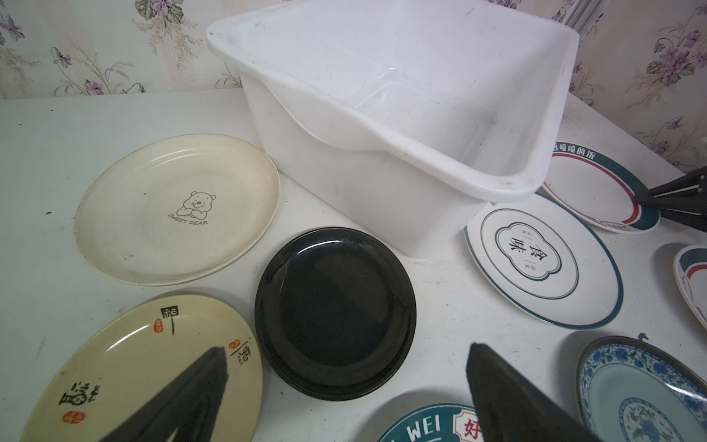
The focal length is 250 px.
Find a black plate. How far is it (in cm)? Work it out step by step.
Position in the image: (335, 300)
Edge pixels: (255, 313), (415, 313)
Span in the image = 415 - 255 = 160 px
Real span ≈ 14.7 cm
Depth = focal length * real span / span in the image = 250 * 14.7 / 160 = 23.0 cm
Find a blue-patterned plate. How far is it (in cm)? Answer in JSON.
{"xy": [642, 396], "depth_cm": 22.7}
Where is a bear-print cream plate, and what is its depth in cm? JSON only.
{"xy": [180, 206], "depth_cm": 29.7}
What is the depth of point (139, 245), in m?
0.263
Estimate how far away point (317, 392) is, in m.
0.192
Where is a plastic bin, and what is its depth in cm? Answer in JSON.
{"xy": [406, 98], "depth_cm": 48.4}
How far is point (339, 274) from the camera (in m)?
0.260
